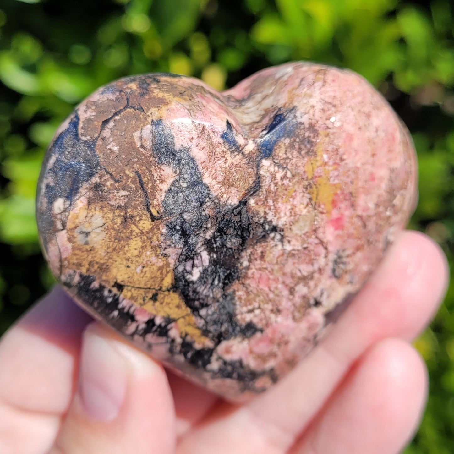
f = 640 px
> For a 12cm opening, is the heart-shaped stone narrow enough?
Yep
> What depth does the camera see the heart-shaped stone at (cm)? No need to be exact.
12cm
